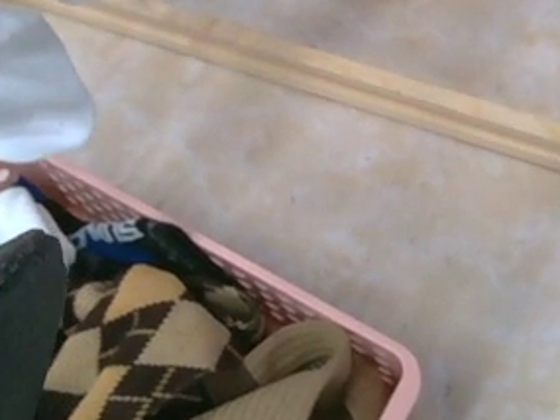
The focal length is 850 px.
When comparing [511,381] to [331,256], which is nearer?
[511,381]

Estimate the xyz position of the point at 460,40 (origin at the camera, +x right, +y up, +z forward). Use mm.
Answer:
(129, 120, 589)

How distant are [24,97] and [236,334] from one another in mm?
158

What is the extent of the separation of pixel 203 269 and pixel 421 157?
171 millimetres

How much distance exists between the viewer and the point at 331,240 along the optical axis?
546 millimetres

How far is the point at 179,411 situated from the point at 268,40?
0.806ft

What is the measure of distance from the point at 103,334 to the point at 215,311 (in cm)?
5.8

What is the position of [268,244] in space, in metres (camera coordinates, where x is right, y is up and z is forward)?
(-0.007, -0.021, 0.554)

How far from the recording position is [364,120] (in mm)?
577

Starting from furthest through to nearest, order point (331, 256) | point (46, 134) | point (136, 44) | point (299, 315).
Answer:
1. point (136, 44)
2. point (331, 256)
3. point (299, 315)
4. point (46, 134)

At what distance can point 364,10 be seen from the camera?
61.5 cm

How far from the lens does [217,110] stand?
60.4 cm

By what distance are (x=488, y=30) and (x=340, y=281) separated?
0.691ft

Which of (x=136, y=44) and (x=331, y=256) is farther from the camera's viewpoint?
(x=136, y=44)

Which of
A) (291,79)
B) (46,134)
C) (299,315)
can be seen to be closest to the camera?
(46,134)

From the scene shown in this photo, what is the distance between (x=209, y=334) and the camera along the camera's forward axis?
430 mm

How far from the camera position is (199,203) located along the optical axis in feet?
1.891

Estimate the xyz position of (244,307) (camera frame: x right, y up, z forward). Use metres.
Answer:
(-0.018, -0.050, 0.453)

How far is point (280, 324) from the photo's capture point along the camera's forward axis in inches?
20.07

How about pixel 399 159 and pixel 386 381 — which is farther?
pixel 399 159

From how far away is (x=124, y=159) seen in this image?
603 mm

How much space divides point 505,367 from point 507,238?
0.080m

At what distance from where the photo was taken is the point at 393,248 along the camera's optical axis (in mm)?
535
